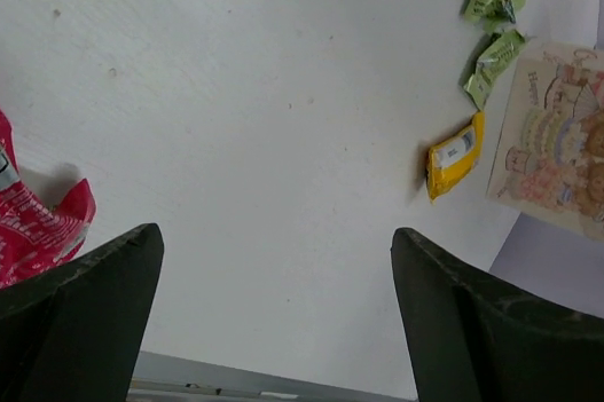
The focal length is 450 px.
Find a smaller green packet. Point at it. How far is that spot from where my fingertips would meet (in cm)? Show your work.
Where the fingertips would meet: pixel (274, 233), depth ~ 14.9 cm
Smaller green packet: pixel (507, 46), depth ~ 47.0 cm
Forward = object depth - fingertip depth = 47.0 - 14.9 = 32.1 cm
Right of the fingertips ~ 23.3 cm
Down from the fingertips ~ -16.1 cm
Straight-line distance = sqrt(forward**2 + right**2 + down**2) = sqrt(32.1**2 + 23.3**2 + (-16.1)**2) = 42.8 cm
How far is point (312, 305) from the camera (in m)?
0.421
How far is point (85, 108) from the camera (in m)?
0.209
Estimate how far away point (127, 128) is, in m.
0.228
